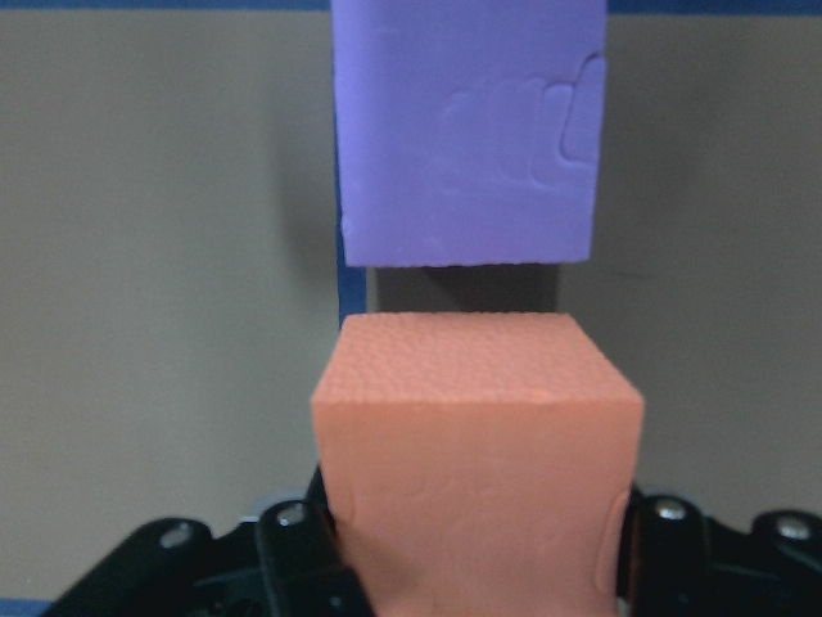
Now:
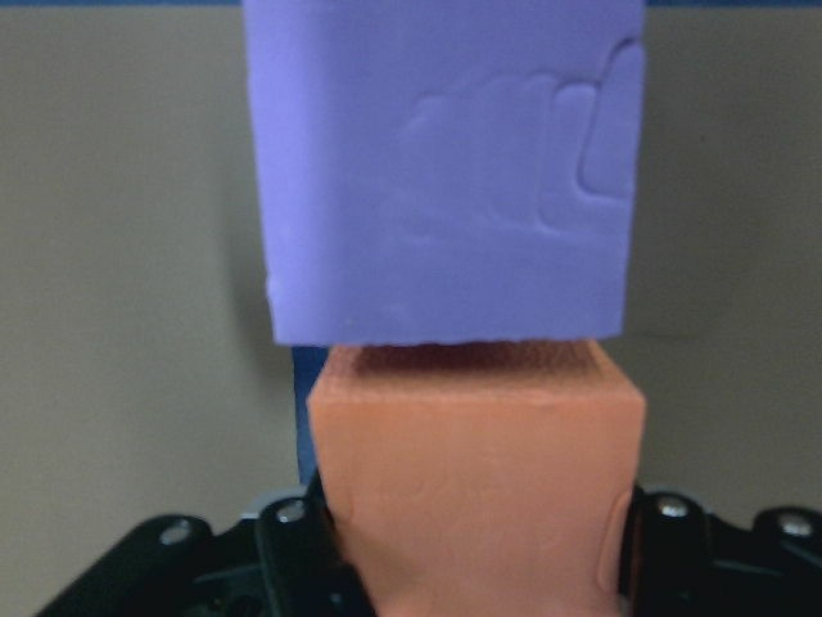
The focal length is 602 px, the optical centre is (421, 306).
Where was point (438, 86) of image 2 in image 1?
[465, 85]
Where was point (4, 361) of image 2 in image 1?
[103, 294]
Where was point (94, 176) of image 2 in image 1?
[180, 144]
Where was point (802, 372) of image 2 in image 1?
[738, 302]
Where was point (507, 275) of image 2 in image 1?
[510, 217]
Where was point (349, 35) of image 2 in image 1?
[405, 50]
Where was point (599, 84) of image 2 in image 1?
[574, 84]
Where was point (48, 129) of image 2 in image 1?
[143, 106]
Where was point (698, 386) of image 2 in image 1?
[656, 313]
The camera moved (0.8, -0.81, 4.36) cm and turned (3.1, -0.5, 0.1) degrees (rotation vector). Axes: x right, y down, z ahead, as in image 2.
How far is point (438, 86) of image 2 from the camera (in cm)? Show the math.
Same point in image 1: (465, 85)
Lens distortion: small
Without the rotation = (465, 85) rotated by (-3.1, 0.5, -0.1) degrees = (469, 121)
Shift in y = 121 − 86 = 35 px
Pixels from centre = 121 − 306 = -185 px
Depth = (focal length × move down − pixels from centre × move ahead) ÷ shift = (602 × (-0.81) − (-185) × 4.36) ÷ 35 = (-487.62 − (-806.6)) ÷ 35 = 318.98 ÷ 35 = 9.1 cm
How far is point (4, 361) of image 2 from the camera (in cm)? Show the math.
Same point in image 1: (103, 294)
Lens distortion: small
Without the rotation = (103, 294) rotated by (-3.1, 0.5, -0.1) degrees = (110, 327)
Shift in x = 110 − 4 = 106 px
Pixels from centre = 110 − 421 = -311 px
Depth = (focal length × move right − pixels from centre × move ahead) ÷ shift = (602 × 0.8 − (-311) × 4.36) ÷ 106 = (481.6 − (-1355.96)) ÷ 106 = 1837.56 ÷ 106 = 17.3 cm
